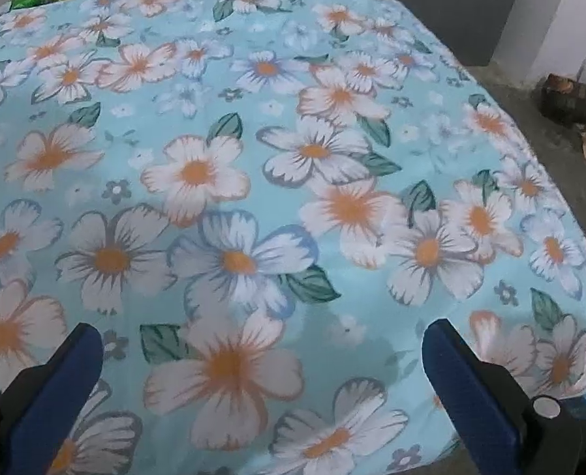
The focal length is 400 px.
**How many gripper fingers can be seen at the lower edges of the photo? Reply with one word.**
Two

**What's nearer the camera in this picture, point (283,124) or point (100,199)?**
Point (100,199)

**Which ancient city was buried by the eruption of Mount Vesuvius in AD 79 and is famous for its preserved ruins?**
The city was Pompeii.

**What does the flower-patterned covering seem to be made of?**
It seems to be made of fabric or a thin, cloth-like plastic.

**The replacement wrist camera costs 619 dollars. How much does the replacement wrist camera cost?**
The replacement wrist camera costs 619 dollars.

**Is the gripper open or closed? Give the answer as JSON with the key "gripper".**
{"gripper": "open"}

